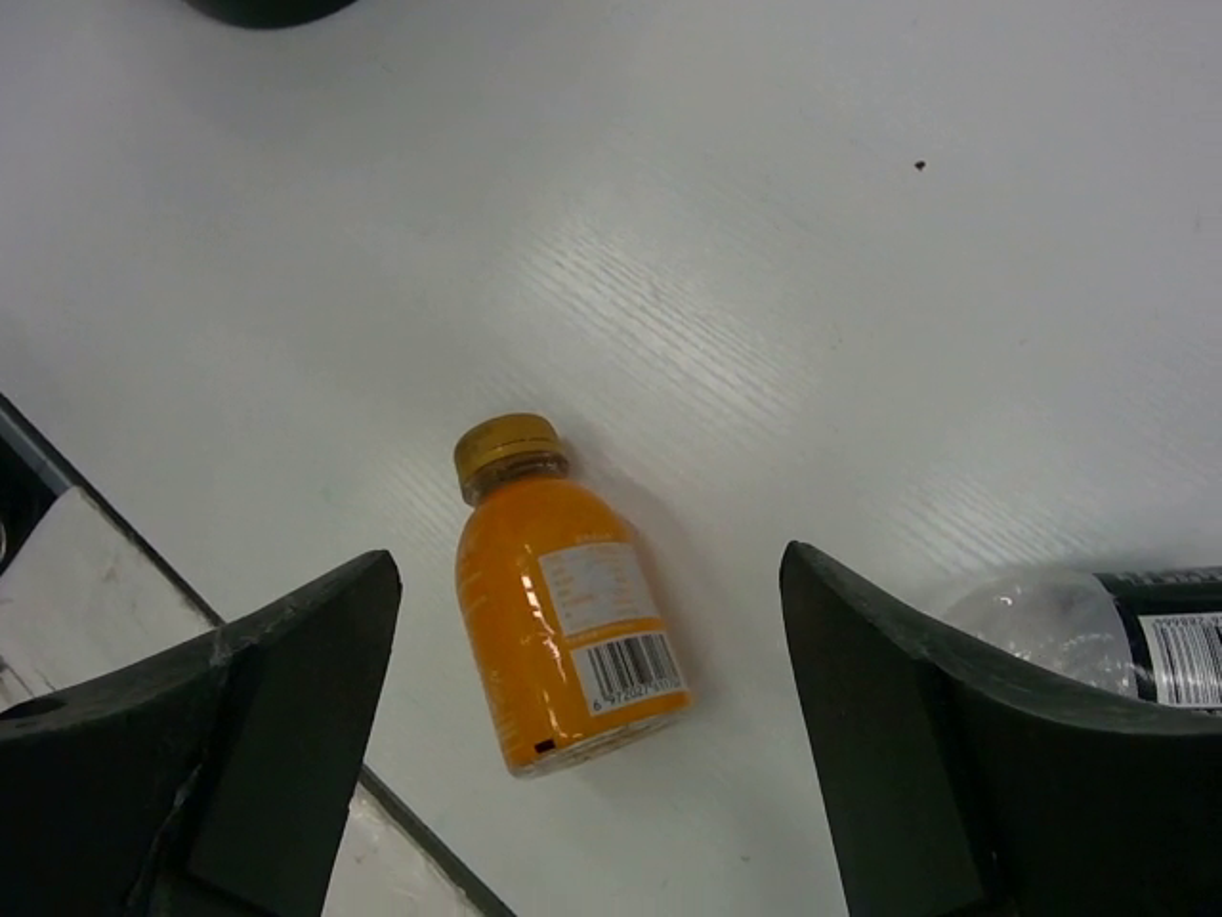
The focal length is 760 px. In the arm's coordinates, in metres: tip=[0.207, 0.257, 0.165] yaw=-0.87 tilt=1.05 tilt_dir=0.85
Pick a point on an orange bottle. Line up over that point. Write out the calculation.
Orange bottle: at (564, 623)
Where the gripper would land: (694, 570)
Gap right in the picture: about -0.029 m
Gap up in the picture: about -0.016 m
Picture right, in the arm's axes = (cos(yaw), sin(yaw)) = (cos(-0.87), sin(-0.87)) = (0.645, -0.764)
Picture up, in the arm's axes = (-sin(yaw), cos(yaw)) = (0.764, 0.645)
Move = gap right * picture right + gap up * picture up = -0.029 * (0.645, -0.764) + (-0.016) * (0.764, 0.645) = (-0.031, 0.012) m
New position = tip + move = (0.207, 0.257) + (-0.031, 0.012) = (0.176, 0.269) m
Length of the move = sqrt((-0.031)^2 + 0.012^2) = 0.033 m
Lined up before moving (within 0.02 m)? 0.033 >= 0.02, so no
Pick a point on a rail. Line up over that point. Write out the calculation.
Rail: at (77, 554)
Where the gripper would land: (694, 570)
Gap right in the picture: about -0.288 m
Gap up in the picture: about 0.010 m
Picture right, in the arm's axes = (cos(yaw), sin(yaw)) = (cos(-0.87), sin(-0.87)) = (0.645, -0.764)
Picture up, in the arm's axes = (-sin(yaw), cos(yaw)) = (0.764, 0.645)
Move = gap right * picture right + gap up * picture up = -0.288 * (0.645, -0.764) + 0.010 * (0.764, 0.645) = (-0.178, 0.226) m
New position = tip + move = (0.207, 0.257) + (-0.178, 0.226) = (0.029, 0.483) m
Length of the move = sqrt((-0.178)^2 + 0.226^2) = 0.288 m
Lined up before moving (within 0.02 m)? 0.288 >= 0.02, so no
